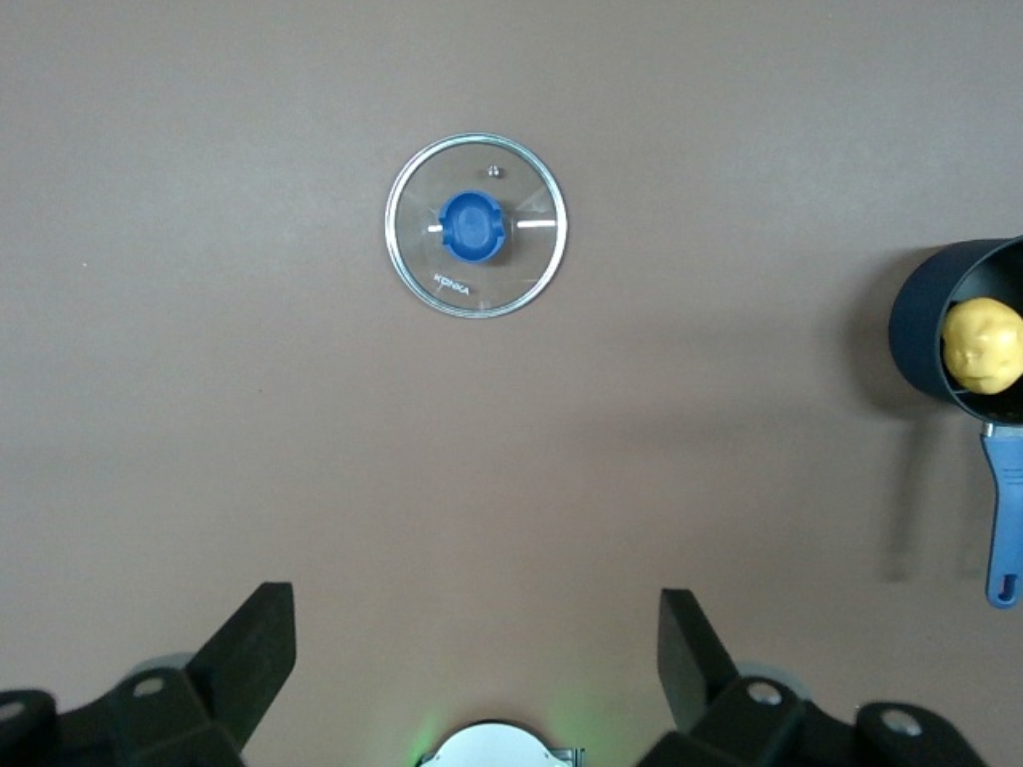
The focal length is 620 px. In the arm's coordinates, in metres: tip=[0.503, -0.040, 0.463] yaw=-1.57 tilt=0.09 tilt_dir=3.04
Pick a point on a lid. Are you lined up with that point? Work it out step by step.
Lid: pixel (477, 226)
Where the gripper would land: (510, 370)
Error right in the picture ≈ -0.025 m
Error up in the picture ≈ 0.138 m
Picture right, in the arm's axes = (cos(yaw), sin(yaw)) = (cos(-1.57), sin(-1.57)) = (0.001, -1.000)
Picture up, in the arm's axes = (-sin(yaw), cos(yaw)) = (1.000, 0.001)
Move = error right * picture right + error up * picture up = -0.025 * (0.001, -1.000) + 0.138 * (1.000, 0.001) = (0.138, 0.025) m
Goal = tip + move = (0.503, -0.040) + (0.138, 0.025) = (0.641, -0.015) m
Distance to move = sqrt(0.138^2 + 0.025^2) = 0.140 m
Lined up (within 0.02 m)? 0.140 >= 0.02, so no
